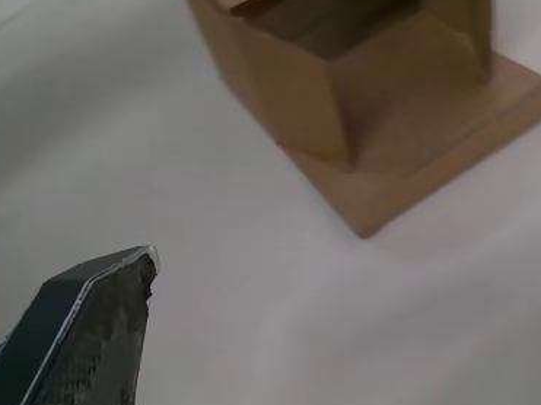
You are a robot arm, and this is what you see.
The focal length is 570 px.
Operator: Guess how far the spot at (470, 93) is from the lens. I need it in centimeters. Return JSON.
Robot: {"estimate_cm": 22.0}
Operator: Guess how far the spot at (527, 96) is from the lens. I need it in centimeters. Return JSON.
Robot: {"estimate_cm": 20.2}
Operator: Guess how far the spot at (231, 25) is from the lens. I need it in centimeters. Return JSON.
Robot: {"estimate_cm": 19.9}
